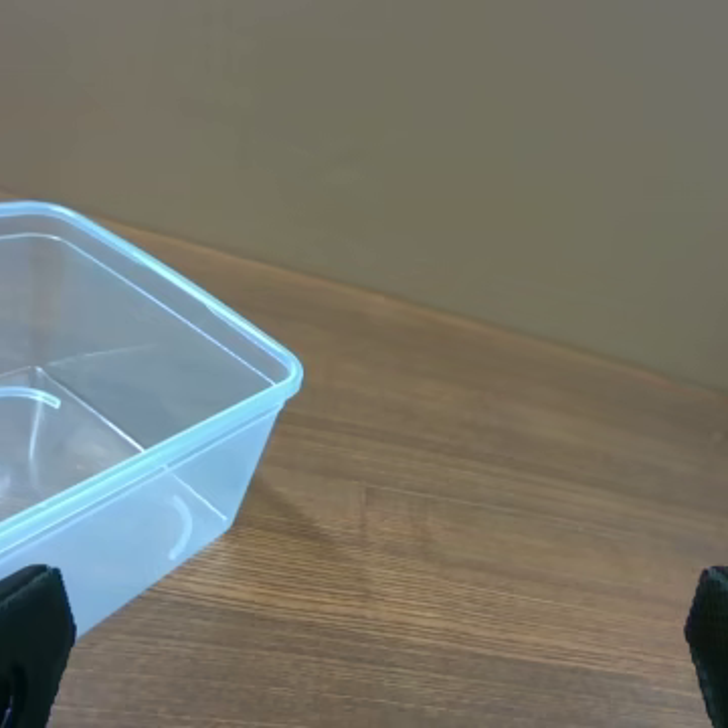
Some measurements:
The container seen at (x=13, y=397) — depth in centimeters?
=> 35.1 cm.
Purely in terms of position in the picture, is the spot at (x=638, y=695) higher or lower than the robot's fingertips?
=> Lower.
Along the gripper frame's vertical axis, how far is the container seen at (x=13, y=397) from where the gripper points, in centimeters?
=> 9.8 cm down.
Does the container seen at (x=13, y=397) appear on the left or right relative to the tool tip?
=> Left.
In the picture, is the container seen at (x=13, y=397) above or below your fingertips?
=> Above.
